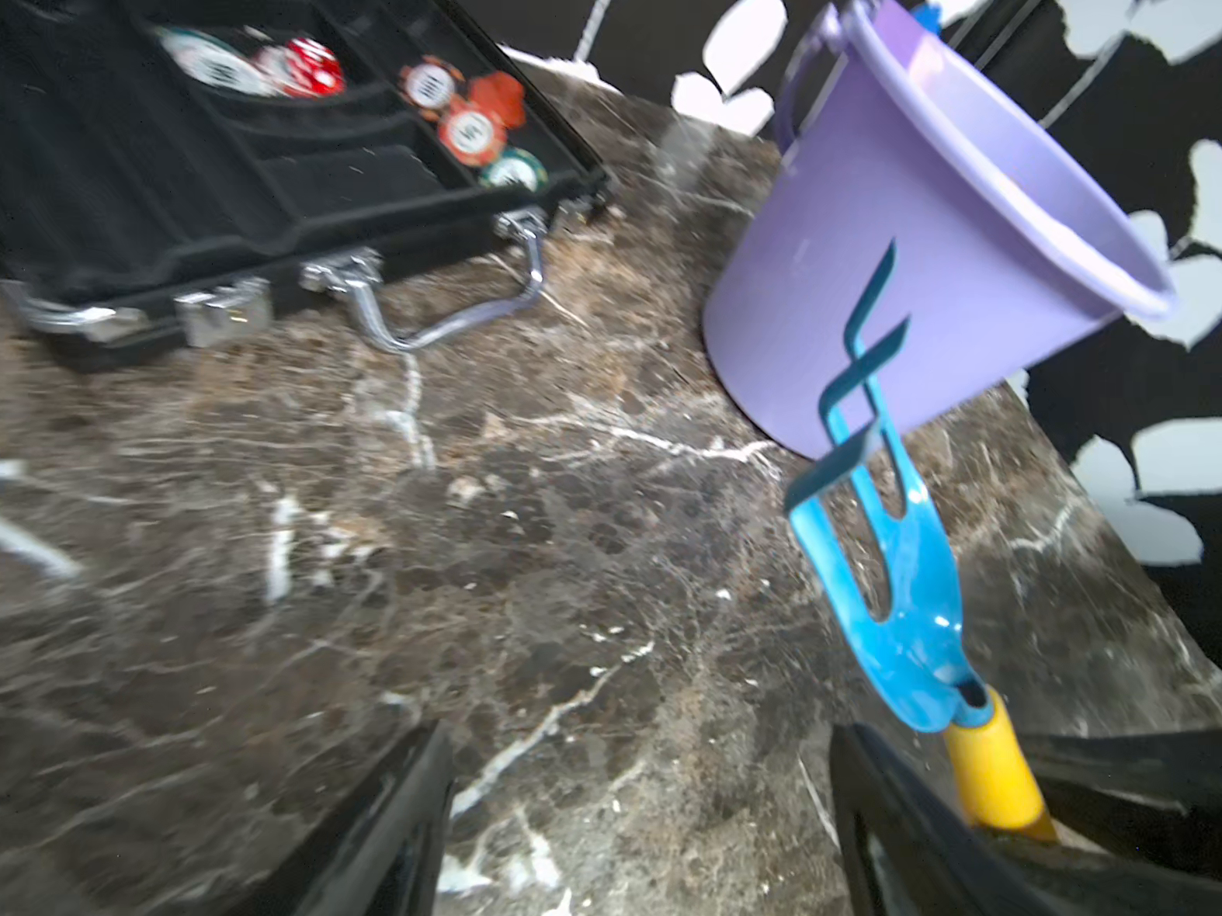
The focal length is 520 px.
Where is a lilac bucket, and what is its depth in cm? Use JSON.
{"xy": [918, 163], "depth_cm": 21.2}
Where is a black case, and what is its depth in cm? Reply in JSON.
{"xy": [136, 189], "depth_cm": 21.1}
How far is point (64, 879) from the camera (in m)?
0.132
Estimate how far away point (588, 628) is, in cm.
22.6
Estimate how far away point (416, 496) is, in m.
0.221
